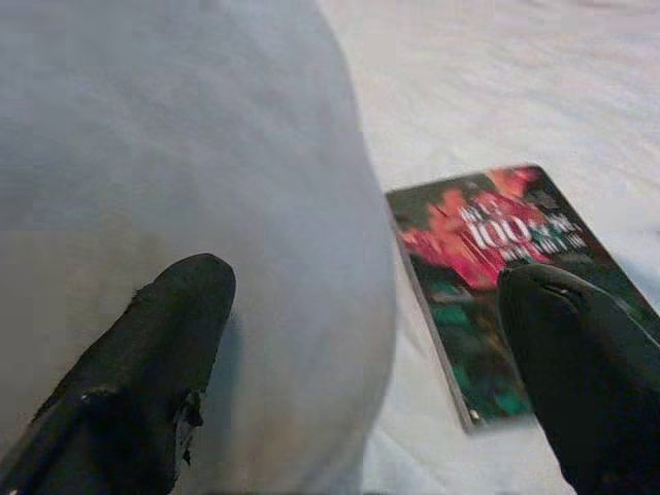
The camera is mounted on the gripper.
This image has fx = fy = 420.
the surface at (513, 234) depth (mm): 344
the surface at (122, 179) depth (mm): 105
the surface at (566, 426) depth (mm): 75
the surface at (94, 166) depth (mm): 102
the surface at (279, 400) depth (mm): 130
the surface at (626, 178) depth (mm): 397
